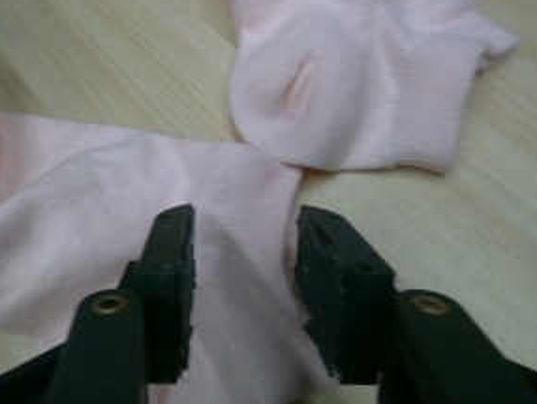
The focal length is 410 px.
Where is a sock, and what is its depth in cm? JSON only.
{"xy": [359, 62], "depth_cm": 12.0}
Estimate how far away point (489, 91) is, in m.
0.13
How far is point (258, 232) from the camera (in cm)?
10.2
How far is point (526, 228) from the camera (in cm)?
11.4
